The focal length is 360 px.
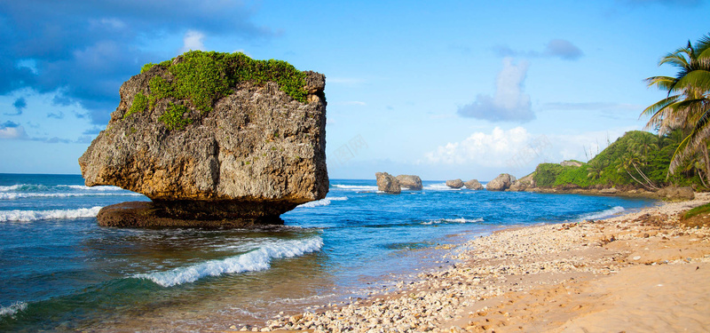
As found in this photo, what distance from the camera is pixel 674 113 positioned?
50.4 feet

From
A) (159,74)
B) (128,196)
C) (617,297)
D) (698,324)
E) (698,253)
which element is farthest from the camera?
(128,196)

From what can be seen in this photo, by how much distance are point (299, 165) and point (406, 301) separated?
9475mm

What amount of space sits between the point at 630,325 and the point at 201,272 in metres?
8.97

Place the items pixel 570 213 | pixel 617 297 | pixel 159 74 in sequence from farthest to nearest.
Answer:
1. pixel 570 213
2. pixel 159 74
3. pixel 617 297

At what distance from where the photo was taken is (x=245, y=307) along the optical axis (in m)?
7.23

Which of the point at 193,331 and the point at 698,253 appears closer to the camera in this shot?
the point at 193,331

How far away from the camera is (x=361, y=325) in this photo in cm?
597

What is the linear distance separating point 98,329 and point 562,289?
333 inches

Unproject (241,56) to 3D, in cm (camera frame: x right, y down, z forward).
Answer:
(-512, -498, 1648)

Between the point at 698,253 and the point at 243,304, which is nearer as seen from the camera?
the point at 243,304

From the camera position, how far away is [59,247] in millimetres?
12141

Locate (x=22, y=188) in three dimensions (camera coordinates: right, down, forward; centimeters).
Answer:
(-3689, 246, 4047)

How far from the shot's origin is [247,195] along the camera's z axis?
51.1 feet

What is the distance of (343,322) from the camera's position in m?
6.16

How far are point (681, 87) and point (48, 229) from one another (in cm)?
2723

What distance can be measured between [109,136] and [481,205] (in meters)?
34.0

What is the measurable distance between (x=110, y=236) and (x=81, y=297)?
7.91m

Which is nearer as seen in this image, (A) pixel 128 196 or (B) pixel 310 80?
(B) pixel 310 80

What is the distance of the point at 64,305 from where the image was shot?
7.13 meters

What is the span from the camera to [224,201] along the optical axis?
16.7m

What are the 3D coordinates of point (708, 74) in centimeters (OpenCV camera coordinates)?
(1347, -351, 1388)

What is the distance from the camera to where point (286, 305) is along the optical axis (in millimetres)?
7402
